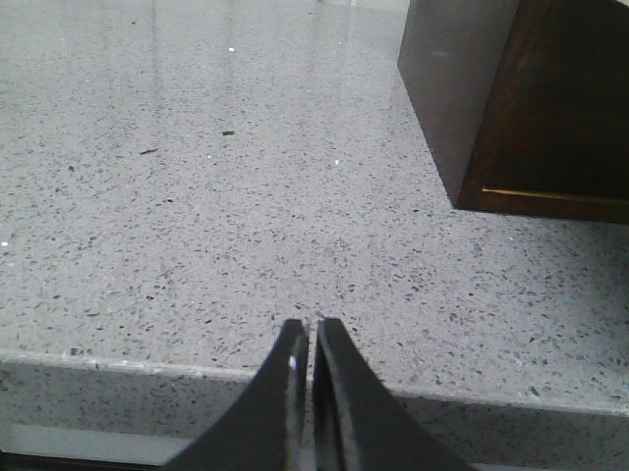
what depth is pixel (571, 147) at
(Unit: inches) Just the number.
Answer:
9.5
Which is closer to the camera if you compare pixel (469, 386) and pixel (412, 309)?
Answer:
pixel (469, 386)
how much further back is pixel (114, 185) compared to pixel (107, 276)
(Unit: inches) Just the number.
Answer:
2.1
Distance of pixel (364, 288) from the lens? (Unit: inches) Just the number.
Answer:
8.1
